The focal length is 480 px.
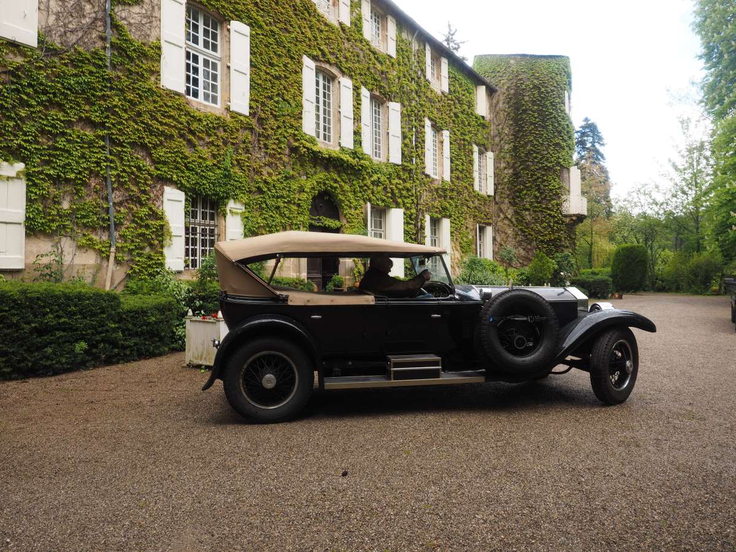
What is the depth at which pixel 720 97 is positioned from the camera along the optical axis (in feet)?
65.4

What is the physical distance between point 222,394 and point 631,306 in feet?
52.1

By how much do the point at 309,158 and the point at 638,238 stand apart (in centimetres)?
3168

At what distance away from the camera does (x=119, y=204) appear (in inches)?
336

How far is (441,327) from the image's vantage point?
16.0 ft

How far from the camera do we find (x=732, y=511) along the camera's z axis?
105 inches

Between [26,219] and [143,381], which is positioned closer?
[143,381]

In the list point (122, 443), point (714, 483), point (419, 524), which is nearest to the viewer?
point (419, 524)

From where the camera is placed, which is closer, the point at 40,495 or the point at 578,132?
the point at 40,495

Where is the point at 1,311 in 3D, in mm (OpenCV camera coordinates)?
(-4447, 428, 5812)

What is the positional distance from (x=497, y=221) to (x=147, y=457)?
19653 mm

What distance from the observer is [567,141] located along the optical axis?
842 inches

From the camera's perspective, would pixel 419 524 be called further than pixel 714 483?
No

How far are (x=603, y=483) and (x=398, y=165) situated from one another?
13374 mm

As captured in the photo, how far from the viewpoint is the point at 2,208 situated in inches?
282

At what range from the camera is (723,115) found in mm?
19016

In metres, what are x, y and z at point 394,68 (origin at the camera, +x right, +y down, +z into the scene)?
(0.86, -6.81, 15.72)

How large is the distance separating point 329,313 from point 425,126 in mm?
13986

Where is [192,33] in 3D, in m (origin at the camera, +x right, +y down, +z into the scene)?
(-3.70, -5.13, 10.12)

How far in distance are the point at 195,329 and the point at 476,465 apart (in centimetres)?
496

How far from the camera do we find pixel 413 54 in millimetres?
16750

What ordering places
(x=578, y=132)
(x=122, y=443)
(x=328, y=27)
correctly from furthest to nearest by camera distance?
(x=578, y=132)
(x=328, y=27)
(x=122, y=443)

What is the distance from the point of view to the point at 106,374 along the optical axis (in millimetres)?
6484
